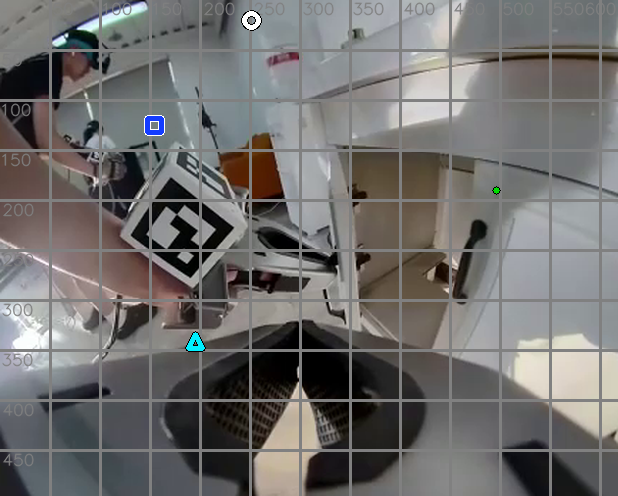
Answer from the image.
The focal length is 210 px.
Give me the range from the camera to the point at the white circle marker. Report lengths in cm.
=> 146.0 cm.
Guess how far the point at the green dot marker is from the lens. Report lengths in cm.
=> 16.7 cm.
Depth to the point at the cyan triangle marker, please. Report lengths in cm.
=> 84.3 cm.
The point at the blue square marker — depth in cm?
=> 295.8 cm.
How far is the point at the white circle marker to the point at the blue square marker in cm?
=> 267.3 cm.
